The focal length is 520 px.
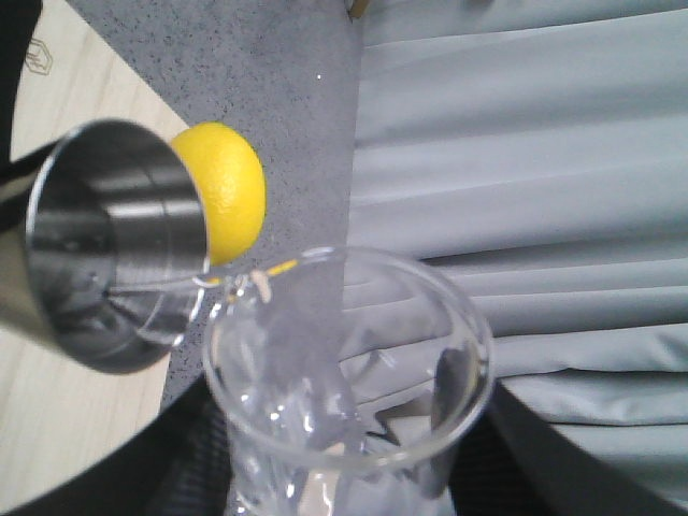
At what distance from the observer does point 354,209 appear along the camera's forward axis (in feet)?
2.344

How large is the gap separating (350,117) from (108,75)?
0.491 m

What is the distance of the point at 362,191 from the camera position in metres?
0.727

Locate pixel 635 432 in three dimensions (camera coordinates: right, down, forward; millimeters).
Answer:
(265, 171, 488)

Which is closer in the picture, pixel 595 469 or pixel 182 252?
pixel 595 469

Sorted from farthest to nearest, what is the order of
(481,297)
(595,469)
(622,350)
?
1. (481,297)
2. (622,350)
3. (595,469)

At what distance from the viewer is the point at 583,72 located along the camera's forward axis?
2.222ft

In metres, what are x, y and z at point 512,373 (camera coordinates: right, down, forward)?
(0.169, 0.130, 0.543)

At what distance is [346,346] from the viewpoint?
115 millimetres

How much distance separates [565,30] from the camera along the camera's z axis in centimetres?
69.7

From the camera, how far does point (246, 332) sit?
100mm

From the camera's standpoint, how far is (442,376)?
106 millimetres

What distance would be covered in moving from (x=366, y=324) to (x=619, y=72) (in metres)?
0.688

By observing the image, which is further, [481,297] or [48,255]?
[481,297]

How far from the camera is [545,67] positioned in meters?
0.694

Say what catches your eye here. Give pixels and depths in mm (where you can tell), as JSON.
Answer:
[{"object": "clear beaker", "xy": [349, 371]}, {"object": "lemon", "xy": [227, 194], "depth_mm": 283}]

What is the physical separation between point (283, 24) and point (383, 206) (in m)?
0.259

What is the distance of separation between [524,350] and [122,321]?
0.504 m
